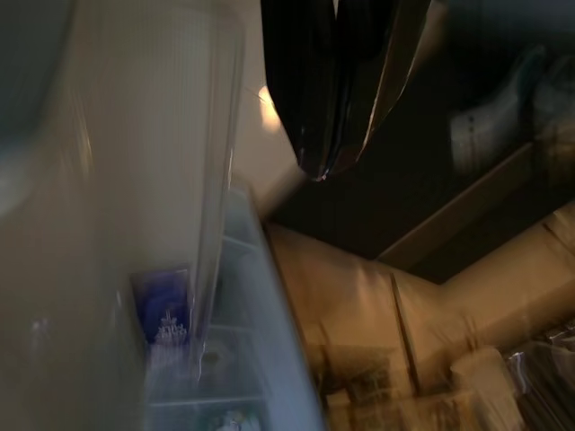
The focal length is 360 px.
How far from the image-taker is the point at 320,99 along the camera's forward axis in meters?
0.073

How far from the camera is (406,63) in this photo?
0.225 feet

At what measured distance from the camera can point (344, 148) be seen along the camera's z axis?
8.2cm

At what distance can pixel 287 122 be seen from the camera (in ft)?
0.261

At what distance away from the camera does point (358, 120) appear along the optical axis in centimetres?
7.6

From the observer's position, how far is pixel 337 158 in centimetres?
8.5

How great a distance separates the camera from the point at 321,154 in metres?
0.085

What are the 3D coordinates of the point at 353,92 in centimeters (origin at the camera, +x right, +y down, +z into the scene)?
(1.3, -2.6, 7.1)

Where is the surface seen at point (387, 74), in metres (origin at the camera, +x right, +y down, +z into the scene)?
(0.020, -0.029, 0.069)

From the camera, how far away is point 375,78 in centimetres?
6.9

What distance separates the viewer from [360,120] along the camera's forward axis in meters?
0.076

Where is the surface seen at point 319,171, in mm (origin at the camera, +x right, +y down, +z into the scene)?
(8, -13, 89)
